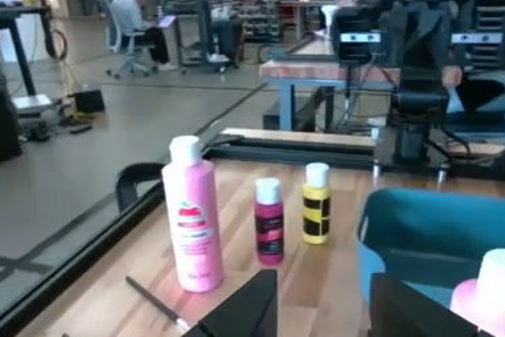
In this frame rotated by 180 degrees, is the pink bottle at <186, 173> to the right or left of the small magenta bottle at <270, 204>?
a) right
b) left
a) right
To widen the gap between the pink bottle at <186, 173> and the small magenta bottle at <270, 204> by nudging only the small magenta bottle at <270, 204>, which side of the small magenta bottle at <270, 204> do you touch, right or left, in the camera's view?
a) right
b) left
b) left
